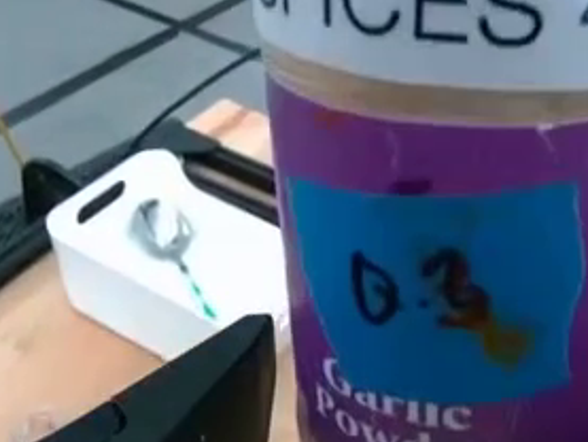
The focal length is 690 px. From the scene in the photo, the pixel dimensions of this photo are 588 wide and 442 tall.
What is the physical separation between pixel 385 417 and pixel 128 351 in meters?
0.496

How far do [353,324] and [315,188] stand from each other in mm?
15

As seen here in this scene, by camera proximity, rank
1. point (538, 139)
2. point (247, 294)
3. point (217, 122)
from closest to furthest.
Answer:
point (538, 139)
point (247, 294)
point (217, 122)

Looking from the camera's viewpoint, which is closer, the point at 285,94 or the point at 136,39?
the point at 285,94

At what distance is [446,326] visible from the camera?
2.71 inches

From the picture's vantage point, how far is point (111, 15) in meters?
2.836

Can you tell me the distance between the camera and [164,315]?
507mm

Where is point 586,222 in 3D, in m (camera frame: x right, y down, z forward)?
(0.028, 0.000, 0.063)

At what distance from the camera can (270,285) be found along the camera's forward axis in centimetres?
58.4

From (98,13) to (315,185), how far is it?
298.9cm

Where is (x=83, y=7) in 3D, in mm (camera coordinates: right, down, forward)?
(-832, -857, 2849)

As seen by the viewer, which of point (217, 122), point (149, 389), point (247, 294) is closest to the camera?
point (149, 389)

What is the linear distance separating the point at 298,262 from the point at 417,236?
0.017 m

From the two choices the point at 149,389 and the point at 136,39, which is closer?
the point at 149,389

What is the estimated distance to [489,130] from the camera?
5.9cm

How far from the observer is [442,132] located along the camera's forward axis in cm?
6.0

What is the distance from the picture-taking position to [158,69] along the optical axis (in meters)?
2.572

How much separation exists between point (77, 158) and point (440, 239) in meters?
2.168

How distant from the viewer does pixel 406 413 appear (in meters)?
0.075

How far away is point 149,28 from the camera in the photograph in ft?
9.156

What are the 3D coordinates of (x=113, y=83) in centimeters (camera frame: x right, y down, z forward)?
(-61.5, -47.5, 245.8)

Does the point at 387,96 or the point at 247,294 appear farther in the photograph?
the point at 247,294
